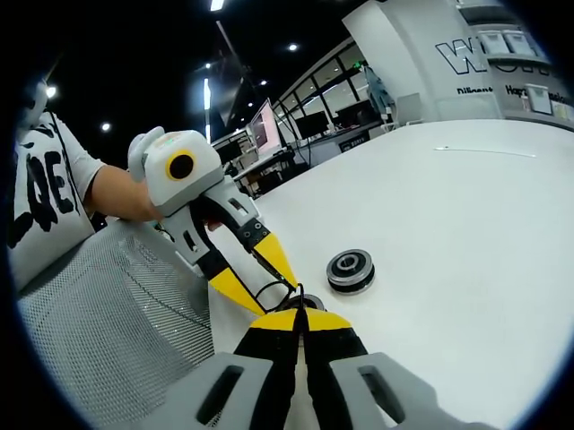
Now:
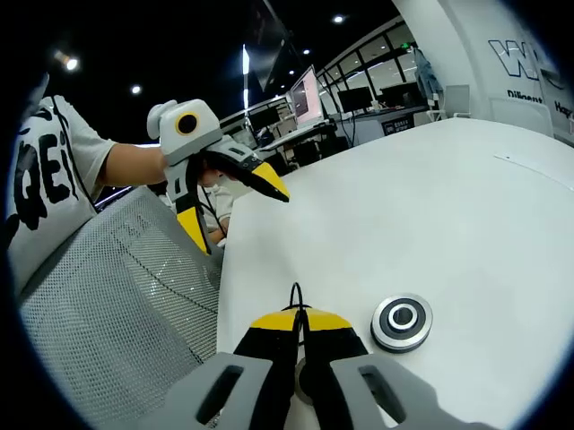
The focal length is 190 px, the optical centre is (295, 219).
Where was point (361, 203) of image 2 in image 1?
[316, 209]
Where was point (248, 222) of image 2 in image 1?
[224, 241]
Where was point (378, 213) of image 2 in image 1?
[329, 212]
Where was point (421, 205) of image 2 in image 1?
[363, 199]
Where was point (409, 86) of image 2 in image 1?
[362, 104]
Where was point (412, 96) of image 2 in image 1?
[365, 113]
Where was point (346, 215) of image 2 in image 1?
[304, 219]
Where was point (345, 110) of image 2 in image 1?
[304, 137]
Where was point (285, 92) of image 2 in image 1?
[245, 125]
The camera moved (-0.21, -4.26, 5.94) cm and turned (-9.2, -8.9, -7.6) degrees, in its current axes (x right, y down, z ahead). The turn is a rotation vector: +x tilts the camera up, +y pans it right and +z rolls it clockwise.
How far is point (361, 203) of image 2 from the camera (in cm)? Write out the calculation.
Match in image 1: (316, 209)
Lens distortion: small
Without the rotation = (316, 209) rotated by (9.2, 8.9, 7.6) degrees = (351, 182)
Parallax in y = 182 - 203 = -21 px
Pixels from centre = 182 - 219 = -37 px
Depth = (focal length * move down - pixels from centre * move ahead) / parallax = (190 * (-4.26) - (-37) * 5.94) / (-21) = (-809.4 - (-219.78)) / (-21) = -589.62 / (-21) = 28.1 cm
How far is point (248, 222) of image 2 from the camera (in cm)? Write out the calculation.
Match in image 1: (224, 241)
Lens distortion: small
Without the rotation = (224, 241) rotated by (9.2, 8.9, 7.6) degrees = (256, 203)
Parallax in y = 203 - 222 = -19 px
Pixels from centre = 203 - 219 = -16 px
Depth = (focal length * move down - pixels from centre * move ahead) / parallax = (190 * (-4.26) - (-16) * 5.94) / (-19) = (-809.4 - (-95.04)) / (-19) = -714.36 / (-19) = 37.6 cm
